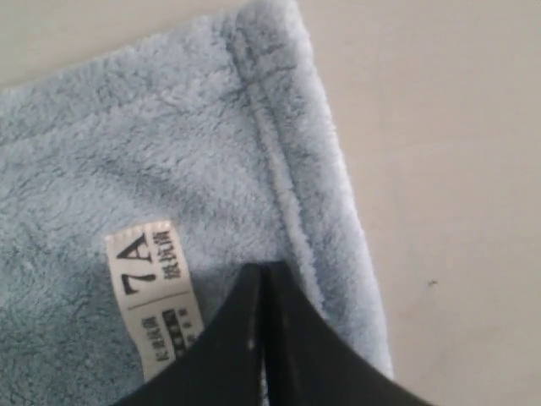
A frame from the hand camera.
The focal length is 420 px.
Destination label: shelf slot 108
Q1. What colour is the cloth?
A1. The cloth is light grey-blue.

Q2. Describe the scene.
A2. A fluffy cloth with stitched edges lies on a pale, flat surface. A tag with dark printed characters is on the cloth, and dark gripper fingers reach in from the bottom of the view.

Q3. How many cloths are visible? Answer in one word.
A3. One

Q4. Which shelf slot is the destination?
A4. The destination is shelf slot 108.

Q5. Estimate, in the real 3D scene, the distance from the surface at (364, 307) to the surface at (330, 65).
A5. 6.4 cm

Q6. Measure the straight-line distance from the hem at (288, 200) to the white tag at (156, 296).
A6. 4.4 cm

